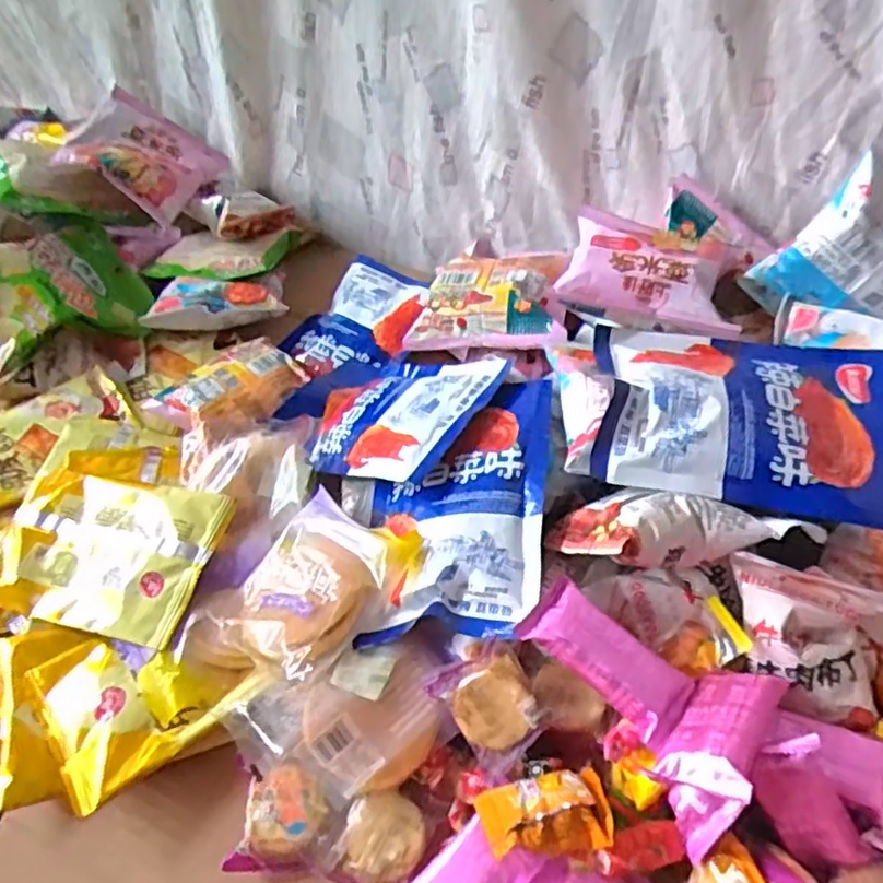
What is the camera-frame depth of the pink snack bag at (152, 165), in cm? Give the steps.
Edge pixels: (84, 122), (196, 194)
Real size across the line of sight ≈ 12.4 cm
Size in the image = √((196 − 84)² + (194 − 122)²) = 133 px
Focal length ≈ 710 px
Distance from the camera = focal length × real size ÷ size in the image = 710 × 12.4 ÷ 133 = 66.2 cm
